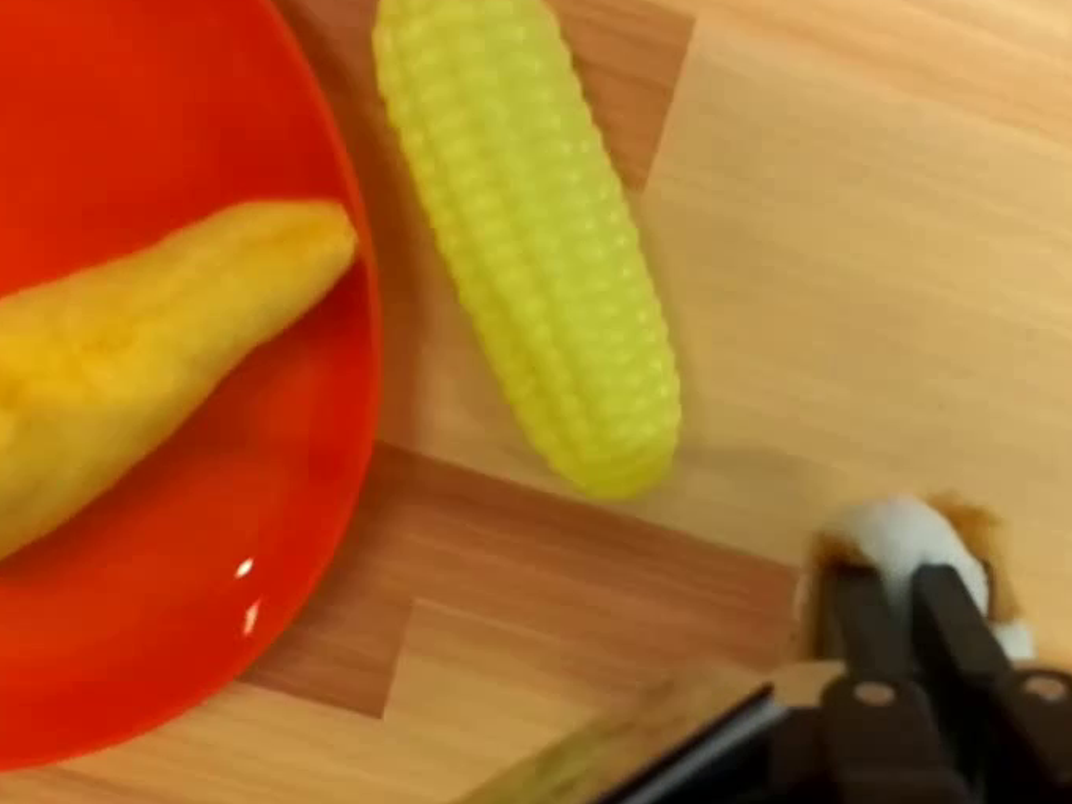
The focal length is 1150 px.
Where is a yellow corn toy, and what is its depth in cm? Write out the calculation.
Position in the image: (491, 118)
Edge pixels: (444, 258), (621, 187)
Size in the image = √((621 − 444)² + (258 − 187)²) = 191 px
Actual size ≈ 3.1 cm
Depth = focal length × actual size ÷ size in the image = 1150 × 3.1 ÷ 191 = 18.7 cm
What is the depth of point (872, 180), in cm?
21.0
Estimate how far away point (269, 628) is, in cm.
22.7
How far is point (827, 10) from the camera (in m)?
0.200
